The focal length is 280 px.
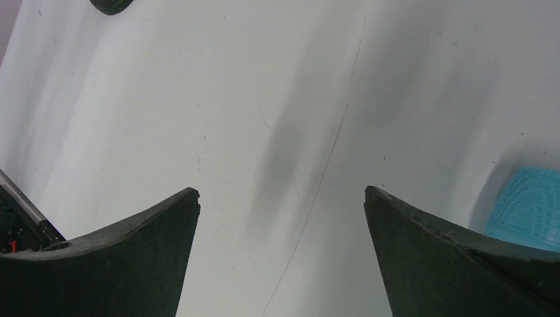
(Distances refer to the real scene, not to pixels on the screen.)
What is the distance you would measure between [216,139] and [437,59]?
200mm

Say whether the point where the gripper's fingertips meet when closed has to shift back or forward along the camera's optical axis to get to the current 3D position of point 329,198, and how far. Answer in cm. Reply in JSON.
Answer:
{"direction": "forward", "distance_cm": 7.4}

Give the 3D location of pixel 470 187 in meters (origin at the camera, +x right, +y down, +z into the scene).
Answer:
(0.122, 0.018, 0.183)

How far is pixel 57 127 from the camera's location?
0.421 metres

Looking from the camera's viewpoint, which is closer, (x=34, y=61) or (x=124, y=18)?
(x=124, y=18)

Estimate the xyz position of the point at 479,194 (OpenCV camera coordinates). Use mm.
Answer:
(126, 22, 180)

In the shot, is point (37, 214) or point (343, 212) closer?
point (343, 212)

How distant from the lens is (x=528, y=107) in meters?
0.174

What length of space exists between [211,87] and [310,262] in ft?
0.638

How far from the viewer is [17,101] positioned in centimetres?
49.1

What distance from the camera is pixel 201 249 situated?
0.903 ft

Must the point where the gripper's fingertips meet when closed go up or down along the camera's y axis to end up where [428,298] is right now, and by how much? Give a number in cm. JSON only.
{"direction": "down", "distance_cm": 2.5}

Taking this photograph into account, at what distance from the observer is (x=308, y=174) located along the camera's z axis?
9.22 inches

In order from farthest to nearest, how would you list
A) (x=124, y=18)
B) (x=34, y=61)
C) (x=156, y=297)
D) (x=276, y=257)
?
(x=34, y=61)
(x=124, y=18)
(x=276, y=257)
(x=156, y=297)

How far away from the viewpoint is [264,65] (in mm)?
266

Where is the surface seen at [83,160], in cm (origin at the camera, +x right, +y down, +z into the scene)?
(-26.9, 0.0, 38.1)

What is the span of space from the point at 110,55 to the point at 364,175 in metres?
0.372

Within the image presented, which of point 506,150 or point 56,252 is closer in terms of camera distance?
point 56,252

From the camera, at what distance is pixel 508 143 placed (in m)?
0.176

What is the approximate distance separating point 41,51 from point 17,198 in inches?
9.59

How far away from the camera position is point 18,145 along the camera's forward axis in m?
0.469

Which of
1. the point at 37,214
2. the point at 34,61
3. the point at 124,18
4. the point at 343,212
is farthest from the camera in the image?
the point at 34,61

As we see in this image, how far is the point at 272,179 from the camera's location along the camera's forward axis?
9.78 inches

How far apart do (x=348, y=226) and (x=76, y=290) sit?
0.596 feet

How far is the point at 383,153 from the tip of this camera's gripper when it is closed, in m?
0.099

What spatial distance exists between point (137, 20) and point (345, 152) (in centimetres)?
32.4

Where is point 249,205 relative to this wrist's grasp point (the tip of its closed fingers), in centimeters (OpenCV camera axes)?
(-2.9, 2.4, 10.7)
